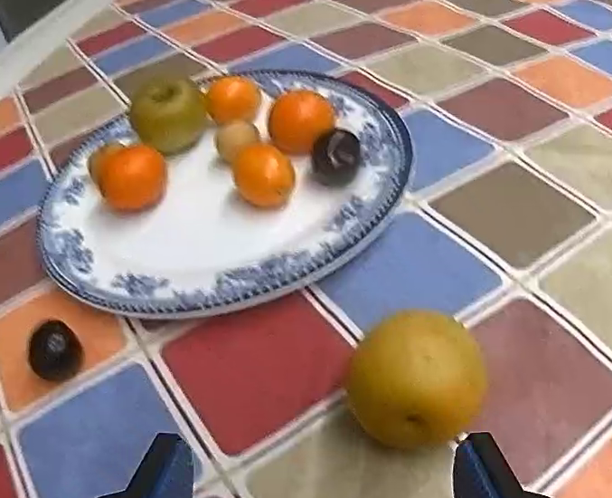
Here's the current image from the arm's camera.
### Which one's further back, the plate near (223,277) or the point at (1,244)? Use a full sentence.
Of the two, the plate near (223,277) and the point at (1,244), the farther is the point at (1,244).

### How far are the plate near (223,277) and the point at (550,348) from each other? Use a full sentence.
The distance from the plate near (223,277) to the point at (550,348) is 5.7 inches.

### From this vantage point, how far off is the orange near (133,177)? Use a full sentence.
The distance from the camera to the orange near (133,177) is 11.2 inches.

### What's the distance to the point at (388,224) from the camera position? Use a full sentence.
The point at (388,224) sits 10.8 inches from the camera.

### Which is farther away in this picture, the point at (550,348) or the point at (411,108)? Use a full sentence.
Out of the point at (550,348) and the point at (411,108), the one further from the camera is the point at (411,108).

